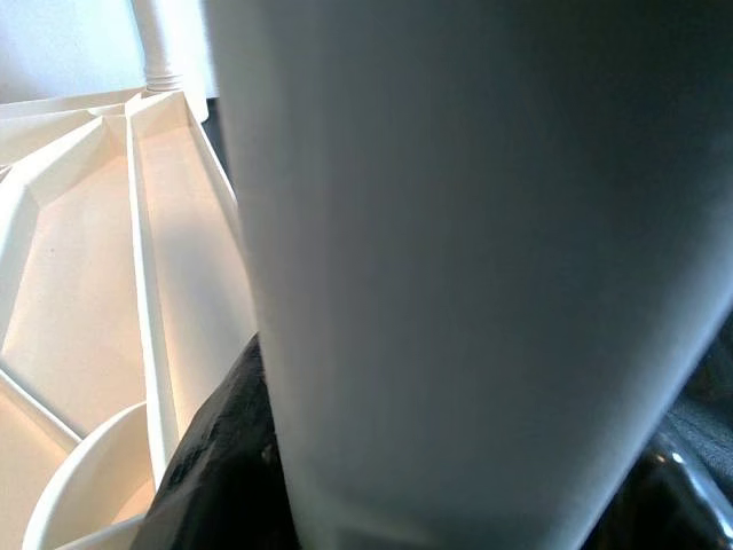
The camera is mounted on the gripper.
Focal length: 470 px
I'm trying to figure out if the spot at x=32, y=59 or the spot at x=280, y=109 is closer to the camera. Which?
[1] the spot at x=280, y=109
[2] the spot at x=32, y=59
1
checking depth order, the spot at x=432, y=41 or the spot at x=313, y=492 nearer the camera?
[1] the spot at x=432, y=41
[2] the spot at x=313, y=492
1
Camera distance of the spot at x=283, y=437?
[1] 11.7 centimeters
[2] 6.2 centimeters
2
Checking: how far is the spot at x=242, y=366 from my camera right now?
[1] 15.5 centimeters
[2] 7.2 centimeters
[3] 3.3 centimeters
2
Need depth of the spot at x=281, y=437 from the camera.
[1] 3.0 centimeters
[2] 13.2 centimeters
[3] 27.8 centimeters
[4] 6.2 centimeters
4
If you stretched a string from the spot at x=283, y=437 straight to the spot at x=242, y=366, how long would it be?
1.5 centimeters
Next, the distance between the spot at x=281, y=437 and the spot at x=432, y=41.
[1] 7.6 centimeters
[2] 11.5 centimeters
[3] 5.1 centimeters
3
